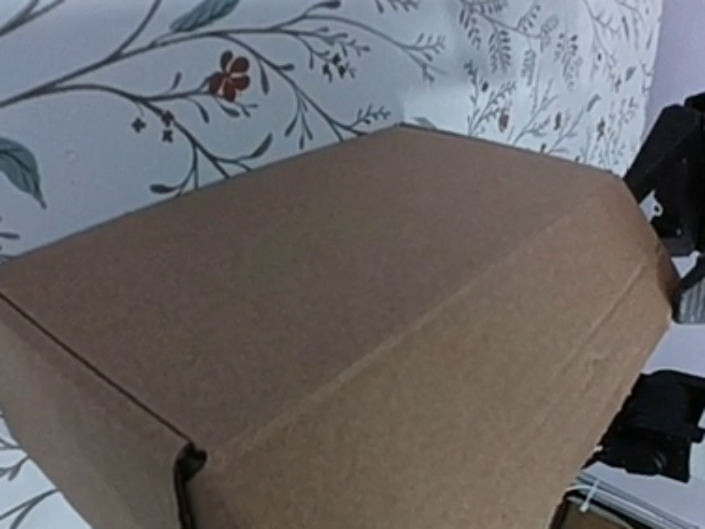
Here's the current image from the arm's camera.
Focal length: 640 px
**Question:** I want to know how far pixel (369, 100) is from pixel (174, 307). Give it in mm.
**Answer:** My estimate is 144mm.

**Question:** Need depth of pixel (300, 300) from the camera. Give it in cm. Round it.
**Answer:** Estimated at 12cm.

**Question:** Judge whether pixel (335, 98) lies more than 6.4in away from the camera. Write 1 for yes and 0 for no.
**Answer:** 1

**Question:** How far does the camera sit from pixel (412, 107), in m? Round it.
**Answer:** I'd say 0.26m.

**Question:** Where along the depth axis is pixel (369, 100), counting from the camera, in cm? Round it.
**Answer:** 24cm from the camera.

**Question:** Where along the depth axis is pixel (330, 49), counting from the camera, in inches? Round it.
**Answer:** The depth is 8in.

